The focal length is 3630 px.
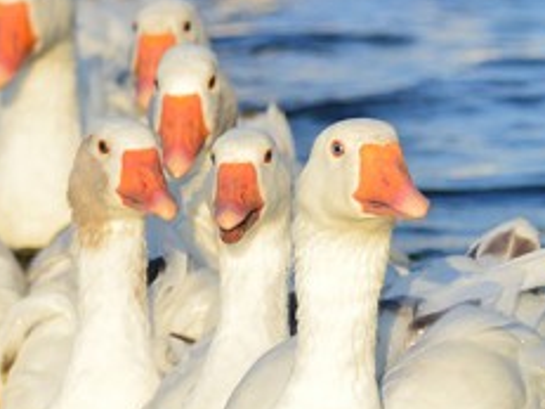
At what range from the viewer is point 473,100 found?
1914cm

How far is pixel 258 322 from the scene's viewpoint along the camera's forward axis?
1102 centimetres

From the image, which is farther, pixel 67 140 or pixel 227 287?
pixel 67 140

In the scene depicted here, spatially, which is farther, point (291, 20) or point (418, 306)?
point (291, 20)

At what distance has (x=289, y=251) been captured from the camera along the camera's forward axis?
1129 cm

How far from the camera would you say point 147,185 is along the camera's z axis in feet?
37.1

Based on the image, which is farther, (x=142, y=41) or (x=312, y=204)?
(x=142, y=41)

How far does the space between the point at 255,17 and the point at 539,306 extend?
10540 millimetres

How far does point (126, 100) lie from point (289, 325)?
5.14 m

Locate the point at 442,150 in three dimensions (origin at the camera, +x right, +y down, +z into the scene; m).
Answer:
(0.83, -0.27, 17.79)

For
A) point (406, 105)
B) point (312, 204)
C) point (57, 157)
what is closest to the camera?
point (312, 204)

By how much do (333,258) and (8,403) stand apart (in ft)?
7.49

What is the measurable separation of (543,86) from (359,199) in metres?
9.92

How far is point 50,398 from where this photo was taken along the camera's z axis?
457 inches

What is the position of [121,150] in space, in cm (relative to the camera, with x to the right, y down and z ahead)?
(-47, -17, 1135)

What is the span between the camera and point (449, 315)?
1066 cm

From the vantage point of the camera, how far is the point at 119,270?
11581mm

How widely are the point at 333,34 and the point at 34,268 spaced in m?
8.26

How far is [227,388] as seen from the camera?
35.6ft

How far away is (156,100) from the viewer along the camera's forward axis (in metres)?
12.8

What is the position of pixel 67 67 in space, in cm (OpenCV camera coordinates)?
(-88, -59, 1564)

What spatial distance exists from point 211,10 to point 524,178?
5.86m

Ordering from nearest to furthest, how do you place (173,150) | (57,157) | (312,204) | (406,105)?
(312,204)
(173,150)
(57,157)
(406,105)
